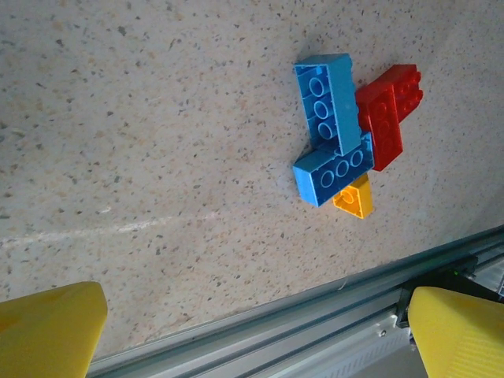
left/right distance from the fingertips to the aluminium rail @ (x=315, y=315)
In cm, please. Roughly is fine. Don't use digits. Right: six centimetres
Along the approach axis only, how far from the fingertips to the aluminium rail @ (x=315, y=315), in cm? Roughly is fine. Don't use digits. Fifteen centimetres
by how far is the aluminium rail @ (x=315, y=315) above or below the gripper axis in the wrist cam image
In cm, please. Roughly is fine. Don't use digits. Down: nineteen centimetres
